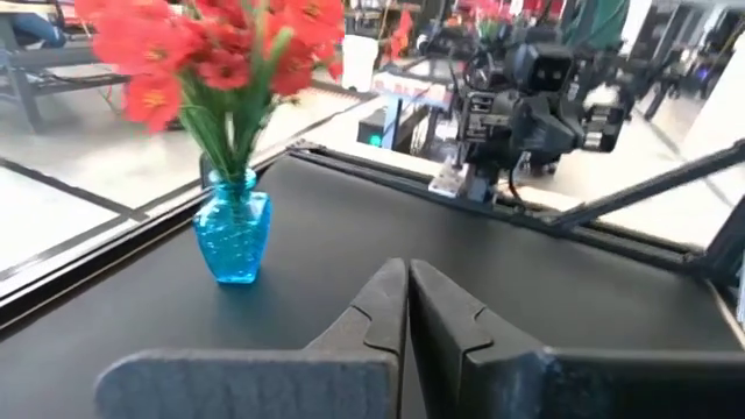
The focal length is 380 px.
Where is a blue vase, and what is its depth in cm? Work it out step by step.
Pixel: (234, 217)
Endpoints: (194, 226), (269, 226)
Apparent span = 269 − 194 = 75 px
Actual span ≈ 7.6 cm
Depth = focal length × actual span / apparent span = 380 × 7.6 / 75 = 38.5 cm
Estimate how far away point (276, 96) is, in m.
0.301
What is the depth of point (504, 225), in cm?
62.7
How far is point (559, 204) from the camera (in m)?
0.674
